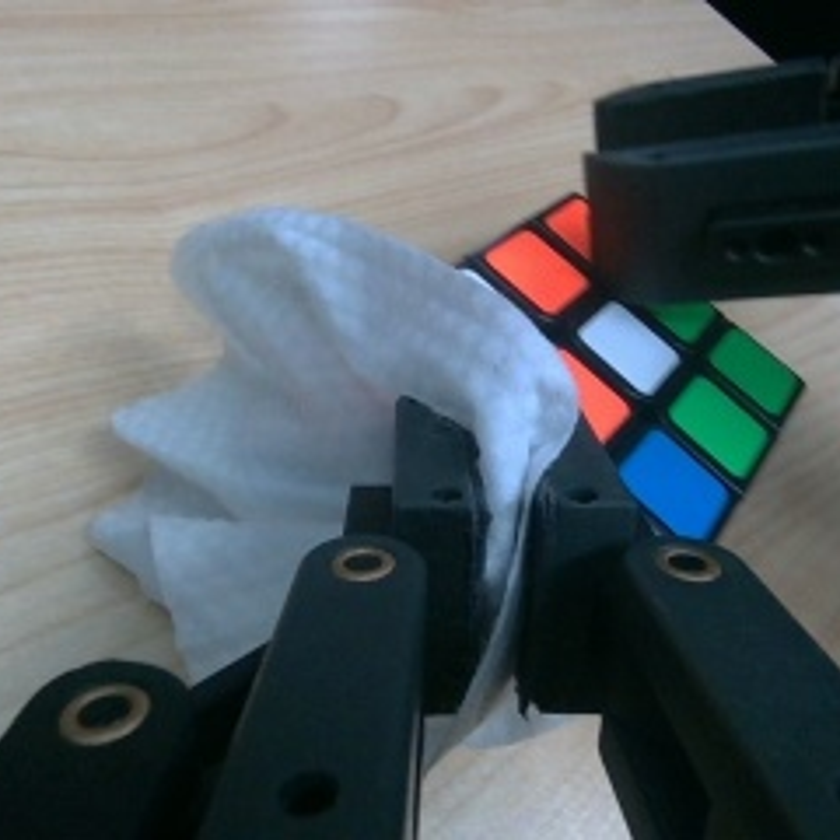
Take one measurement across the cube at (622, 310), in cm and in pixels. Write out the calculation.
Real size ≈ 5.7 cm
Endpoints: (547, 208), (748, 481)
Apparent size = √((748 - 547)² + (481 - 208)²) = 339 px
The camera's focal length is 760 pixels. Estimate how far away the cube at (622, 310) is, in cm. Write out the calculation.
Distance = focal length · real size / apparent size = 760 · 5.7 / 339 = 12.8 cm
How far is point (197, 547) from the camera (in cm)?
10.9
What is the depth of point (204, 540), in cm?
11.0
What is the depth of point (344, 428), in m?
0.103
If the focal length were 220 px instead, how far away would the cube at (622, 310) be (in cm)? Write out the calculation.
Distance = focal length · real size / apparent size = 220 · 5.7 / 339 = 3.7 cm
